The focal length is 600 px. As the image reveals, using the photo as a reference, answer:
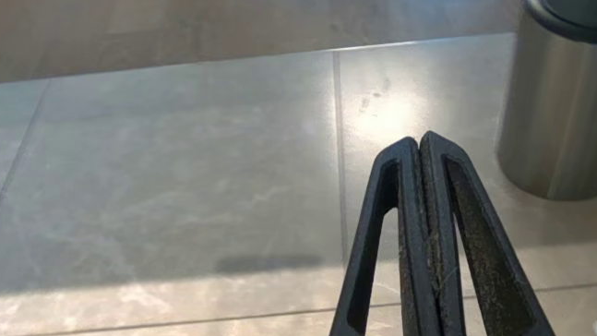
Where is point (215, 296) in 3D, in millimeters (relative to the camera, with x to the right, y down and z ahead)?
(-115, 186, 870)

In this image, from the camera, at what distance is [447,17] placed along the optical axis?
47.93 inches

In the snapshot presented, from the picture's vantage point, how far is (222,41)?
4.176 ft

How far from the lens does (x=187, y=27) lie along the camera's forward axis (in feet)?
4.330

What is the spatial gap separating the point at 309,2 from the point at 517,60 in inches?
24.30

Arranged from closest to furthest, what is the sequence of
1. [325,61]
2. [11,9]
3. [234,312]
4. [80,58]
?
[234,312]
[325,61]
[80,58]
[11,9]

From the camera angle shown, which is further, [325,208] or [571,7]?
[325,208]

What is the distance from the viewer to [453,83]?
1084 millimetres

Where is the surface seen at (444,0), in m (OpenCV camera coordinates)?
(0.317, -0.361, 1.258)

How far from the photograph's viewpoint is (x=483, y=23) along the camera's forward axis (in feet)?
3.893

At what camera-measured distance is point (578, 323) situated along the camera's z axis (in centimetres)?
74.4

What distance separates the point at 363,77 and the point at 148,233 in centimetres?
48.1

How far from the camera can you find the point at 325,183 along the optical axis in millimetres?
974

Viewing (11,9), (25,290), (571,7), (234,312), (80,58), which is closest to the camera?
(571,7)

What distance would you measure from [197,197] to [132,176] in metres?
0.131

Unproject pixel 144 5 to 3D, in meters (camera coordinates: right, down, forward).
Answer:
(-0.341, -0.367, 1.401)

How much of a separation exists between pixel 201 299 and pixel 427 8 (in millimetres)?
768

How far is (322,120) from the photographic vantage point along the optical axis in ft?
3.509

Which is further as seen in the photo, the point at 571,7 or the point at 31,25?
the point at 31,25

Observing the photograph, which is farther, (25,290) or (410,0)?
(410,0)

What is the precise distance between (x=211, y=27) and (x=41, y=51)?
36.2cm

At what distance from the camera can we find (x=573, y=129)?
0.789m

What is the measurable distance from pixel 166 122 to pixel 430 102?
0.486m
